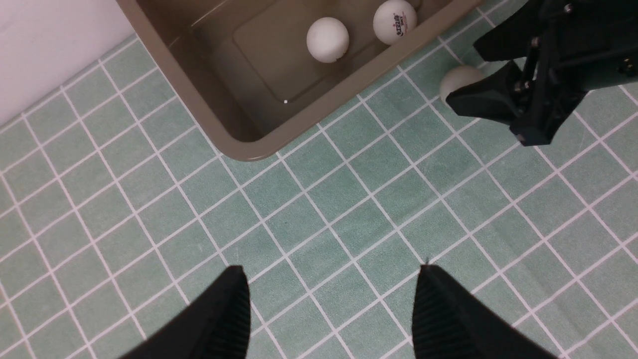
Prompt: How far is pixel <171, 56> from where the picture was taken in centimeters? No need to be exact.
Response: 35 centimetres or so.

Prompt: Does the camera see pixel <308, 122> at a greater distance than pixel <108, 52>? Reply YES or NO.
Response: NO

Prompt: What's the straight distance from pixel <170, 102> over to pixel <51, 143> in centimeters? No need to be exact.
Response: ~13 centimetres

Prompt: Let me check the distance from pixel <171, 56> to pixel <330, 52>. Answer in centimeters. No need to be exact.
Response: Best guess: 14 centimetres.

